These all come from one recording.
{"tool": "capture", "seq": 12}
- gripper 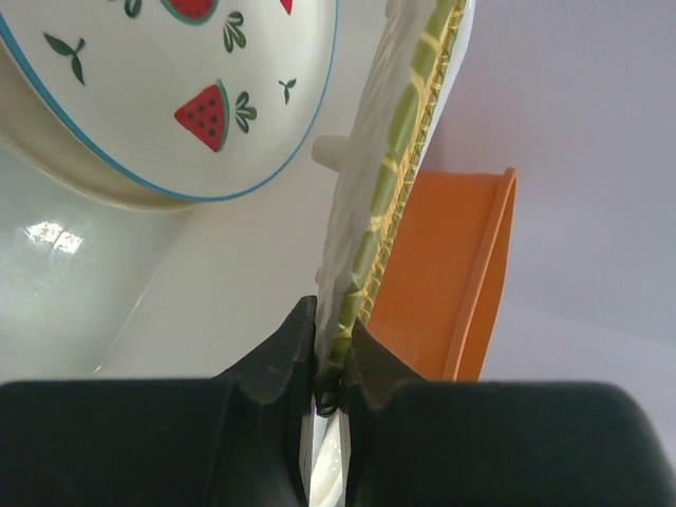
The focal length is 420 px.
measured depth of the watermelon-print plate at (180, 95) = 0.20 meters.
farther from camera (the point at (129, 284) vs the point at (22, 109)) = The point at (129, 284).
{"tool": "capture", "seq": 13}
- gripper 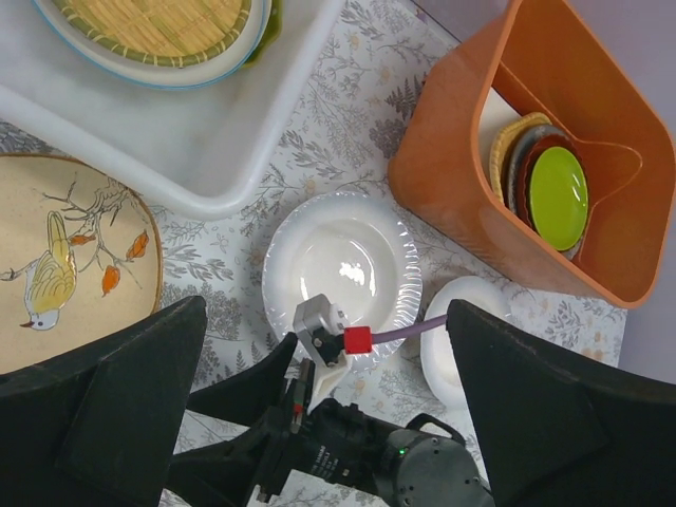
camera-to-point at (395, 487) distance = 0.25 meters.
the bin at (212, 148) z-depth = 0.43 meters.
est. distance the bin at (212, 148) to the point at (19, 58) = 0.18 meters.
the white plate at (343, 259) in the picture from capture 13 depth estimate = 0.50 meters.
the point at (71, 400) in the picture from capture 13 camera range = 0.07 meters.
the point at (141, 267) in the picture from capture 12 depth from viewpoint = 0.25 meters.
